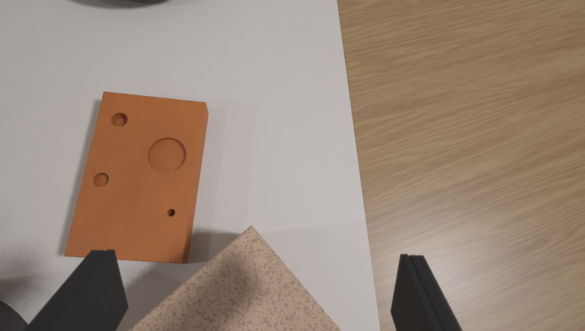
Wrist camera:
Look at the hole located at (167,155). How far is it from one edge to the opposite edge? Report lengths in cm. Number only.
2.4
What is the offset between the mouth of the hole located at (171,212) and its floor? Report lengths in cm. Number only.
0.8
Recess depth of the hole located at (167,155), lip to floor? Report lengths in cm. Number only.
0.4
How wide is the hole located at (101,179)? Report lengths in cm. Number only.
0.9
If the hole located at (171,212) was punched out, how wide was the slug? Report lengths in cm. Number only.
0.5
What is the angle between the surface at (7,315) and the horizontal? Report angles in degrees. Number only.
89
